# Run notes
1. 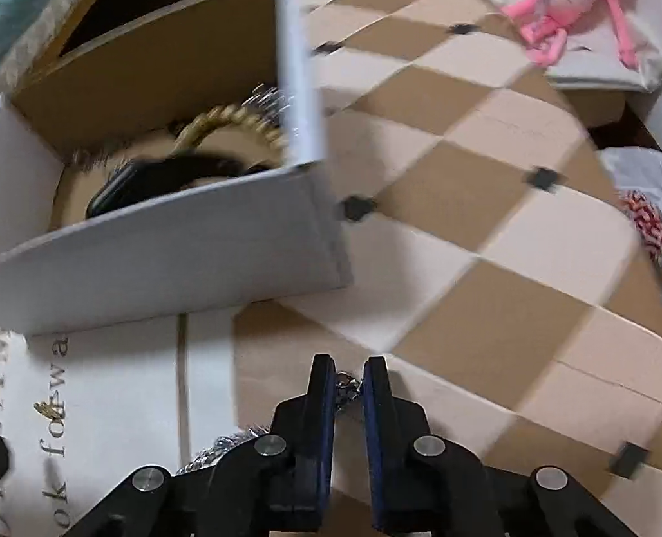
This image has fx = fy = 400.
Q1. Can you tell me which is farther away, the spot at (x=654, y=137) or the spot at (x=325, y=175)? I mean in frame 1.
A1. The spot at (x=654, y=137).

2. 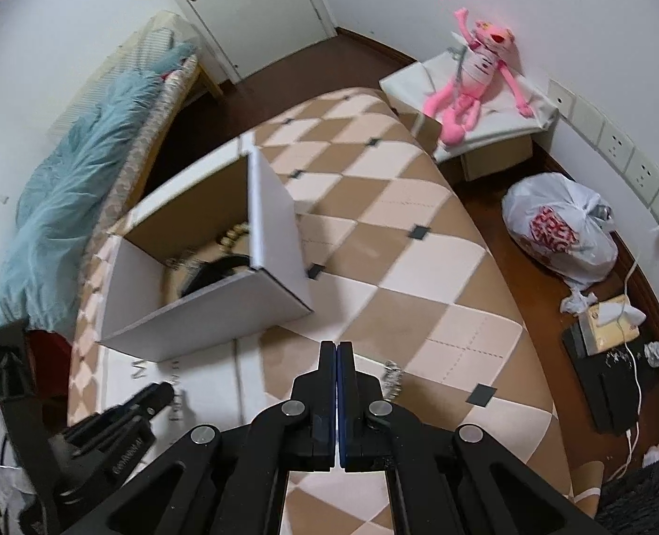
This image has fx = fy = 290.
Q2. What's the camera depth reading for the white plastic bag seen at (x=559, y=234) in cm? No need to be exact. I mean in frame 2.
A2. Roughly 40 centimeters.

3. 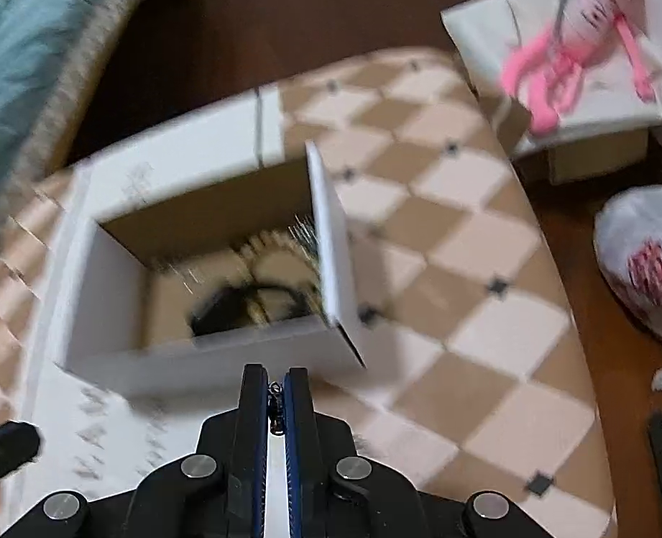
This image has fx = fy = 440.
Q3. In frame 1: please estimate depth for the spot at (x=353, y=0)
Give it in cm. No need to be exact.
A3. Roughly 23 centimeters.

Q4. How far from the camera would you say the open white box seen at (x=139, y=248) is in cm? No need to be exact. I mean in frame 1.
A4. Roughly 10 centimeters.

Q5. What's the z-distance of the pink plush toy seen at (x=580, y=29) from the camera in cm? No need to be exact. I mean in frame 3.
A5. Roughly 60 centimeters.

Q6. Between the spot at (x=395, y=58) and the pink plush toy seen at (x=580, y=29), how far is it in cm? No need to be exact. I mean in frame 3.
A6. Roughly 48 centimeters.

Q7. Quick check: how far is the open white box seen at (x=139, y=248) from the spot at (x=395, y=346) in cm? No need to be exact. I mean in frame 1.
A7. Roughly 9 centimeters.

